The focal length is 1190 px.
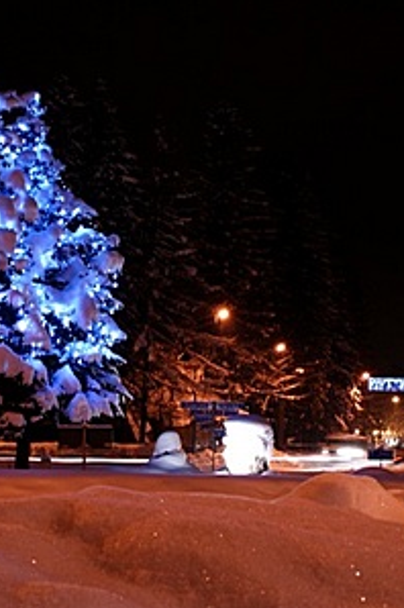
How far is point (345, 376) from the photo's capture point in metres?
70.2

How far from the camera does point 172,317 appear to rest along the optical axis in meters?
52.0

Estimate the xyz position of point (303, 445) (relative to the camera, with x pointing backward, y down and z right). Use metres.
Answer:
(-68.24, 8.12, 5.77)

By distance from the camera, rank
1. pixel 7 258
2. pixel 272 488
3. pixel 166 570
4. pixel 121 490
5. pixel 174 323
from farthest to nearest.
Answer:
pixel 174 323 → pixel 7 258 → pixel 272 488 → pixel 121 490 → pixel 166 570

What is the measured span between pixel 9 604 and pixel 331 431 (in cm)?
7183

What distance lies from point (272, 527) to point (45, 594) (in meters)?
1.38

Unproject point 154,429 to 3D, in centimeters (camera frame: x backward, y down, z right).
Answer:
(-5179, 549, -210)

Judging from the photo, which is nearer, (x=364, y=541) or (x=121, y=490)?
(x=364, y=541)

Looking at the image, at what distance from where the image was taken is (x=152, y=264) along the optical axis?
51.0 metres

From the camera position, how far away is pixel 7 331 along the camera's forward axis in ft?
94.2

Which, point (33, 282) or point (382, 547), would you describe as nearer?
point (382, 547)

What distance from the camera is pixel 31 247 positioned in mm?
29267

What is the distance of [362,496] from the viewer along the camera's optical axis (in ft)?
20.0

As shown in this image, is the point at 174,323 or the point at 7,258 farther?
the point at 174,323

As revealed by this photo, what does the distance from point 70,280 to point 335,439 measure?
39382 millimetres

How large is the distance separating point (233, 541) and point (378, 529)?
1.02m

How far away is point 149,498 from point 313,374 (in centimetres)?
6035

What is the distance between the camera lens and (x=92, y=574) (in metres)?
4.12

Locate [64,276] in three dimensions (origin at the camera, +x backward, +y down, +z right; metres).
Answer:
(-31.34, -0.73, -3.65)

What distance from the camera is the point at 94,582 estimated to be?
4014 mm

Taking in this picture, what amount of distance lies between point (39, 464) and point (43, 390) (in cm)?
782

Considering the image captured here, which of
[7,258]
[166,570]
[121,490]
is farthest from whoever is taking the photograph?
[7,258]

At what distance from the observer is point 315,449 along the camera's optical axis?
66.3 metres
